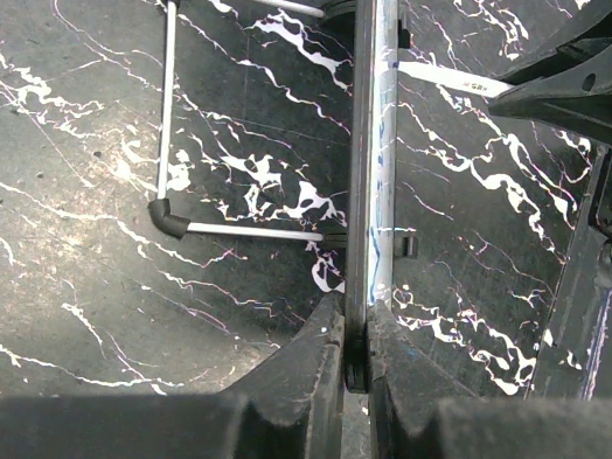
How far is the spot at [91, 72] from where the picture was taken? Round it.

Approximately 29 centimetres.

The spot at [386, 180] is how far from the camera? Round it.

Approximately 14 centimetres.

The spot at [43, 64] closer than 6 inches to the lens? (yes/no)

No.

